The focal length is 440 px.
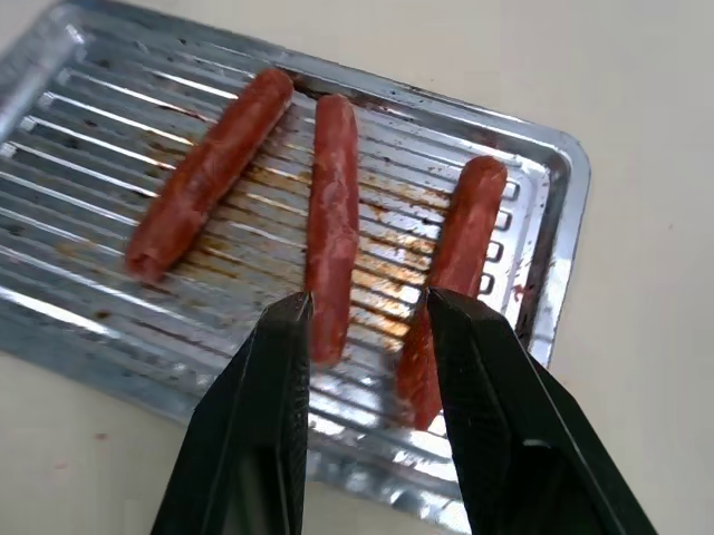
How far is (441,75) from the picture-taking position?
0.185 metres

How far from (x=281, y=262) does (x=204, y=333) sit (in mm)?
35

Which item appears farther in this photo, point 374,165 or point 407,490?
point 374,165

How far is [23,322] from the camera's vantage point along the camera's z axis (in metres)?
0.145

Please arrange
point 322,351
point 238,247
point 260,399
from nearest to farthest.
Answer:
point 260,399 → point 322,351 → point 238,247

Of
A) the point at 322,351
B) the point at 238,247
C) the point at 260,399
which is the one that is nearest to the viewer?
the point at 260,399

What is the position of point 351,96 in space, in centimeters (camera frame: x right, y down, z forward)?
(0.0, -7.0, 17.5)

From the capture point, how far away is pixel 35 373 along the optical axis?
0.511 feet

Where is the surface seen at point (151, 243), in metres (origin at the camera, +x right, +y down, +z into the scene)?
(-0.065, -0.009, 0.142)

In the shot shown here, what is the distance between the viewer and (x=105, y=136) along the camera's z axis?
0.171m

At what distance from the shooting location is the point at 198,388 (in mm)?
141

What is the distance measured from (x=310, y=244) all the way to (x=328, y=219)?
1.0 cm

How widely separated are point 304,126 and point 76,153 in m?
0.089

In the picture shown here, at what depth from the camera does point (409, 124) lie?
0.174 metres

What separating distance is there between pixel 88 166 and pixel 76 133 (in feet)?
0.057

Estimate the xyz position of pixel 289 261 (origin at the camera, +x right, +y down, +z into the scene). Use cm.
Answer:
(-2.2, -0.3, 15.5)

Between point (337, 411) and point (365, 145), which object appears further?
point (365, 145)

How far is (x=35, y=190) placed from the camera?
0.529 ft

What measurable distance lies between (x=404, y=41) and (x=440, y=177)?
0.225 ft

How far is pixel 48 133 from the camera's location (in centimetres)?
17.0

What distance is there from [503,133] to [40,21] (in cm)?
19.7

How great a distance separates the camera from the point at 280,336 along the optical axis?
73 mm

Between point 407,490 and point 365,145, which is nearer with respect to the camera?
point 407,490
